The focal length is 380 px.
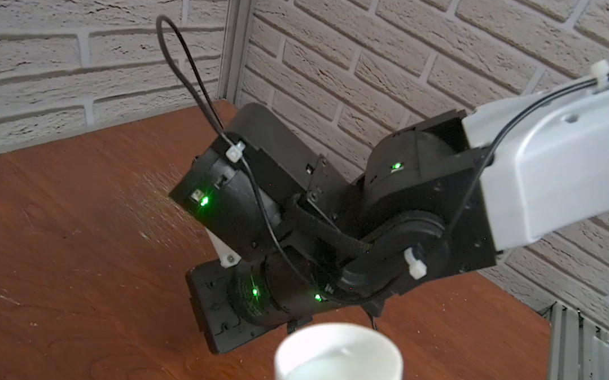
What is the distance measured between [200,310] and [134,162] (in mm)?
349

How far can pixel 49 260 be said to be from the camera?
409 mm

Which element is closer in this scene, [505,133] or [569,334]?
[505,133]

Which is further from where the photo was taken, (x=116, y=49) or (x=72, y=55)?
(x=116, y=49)

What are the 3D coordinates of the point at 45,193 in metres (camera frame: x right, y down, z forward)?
(-0.301, 0.008, 0.479)

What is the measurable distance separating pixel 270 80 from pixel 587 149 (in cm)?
67.3

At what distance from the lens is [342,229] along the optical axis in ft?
0.684

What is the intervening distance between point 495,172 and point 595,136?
0.045 m

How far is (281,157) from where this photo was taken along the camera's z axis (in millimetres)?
207

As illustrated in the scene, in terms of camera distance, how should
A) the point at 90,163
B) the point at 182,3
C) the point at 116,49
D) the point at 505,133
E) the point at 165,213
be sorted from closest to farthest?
the point at 505,133 → the point at 165,213 → the point at 90,163 → the point at 116,49 → the point at 182,3

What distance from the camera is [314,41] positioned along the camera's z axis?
0.709 m

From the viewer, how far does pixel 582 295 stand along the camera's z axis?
579mm

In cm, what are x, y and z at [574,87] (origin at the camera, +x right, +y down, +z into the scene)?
(13.8, -4.8, 19.1)

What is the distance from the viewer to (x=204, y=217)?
0.212 metres

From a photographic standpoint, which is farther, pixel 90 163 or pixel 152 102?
pixel 152 102

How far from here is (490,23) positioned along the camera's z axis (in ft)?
1.784

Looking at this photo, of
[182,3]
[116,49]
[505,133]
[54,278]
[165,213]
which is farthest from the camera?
[182,3]

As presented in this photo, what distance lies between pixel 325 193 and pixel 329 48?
53.1 centimetres

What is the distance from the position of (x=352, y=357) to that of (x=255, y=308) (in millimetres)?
218

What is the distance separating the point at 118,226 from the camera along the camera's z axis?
469 mm

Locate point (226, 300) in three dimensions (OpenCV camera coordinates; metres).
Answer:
(-0.059, 0.080, 0.288)

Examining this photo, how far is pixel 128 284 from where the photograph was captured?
41.1cm
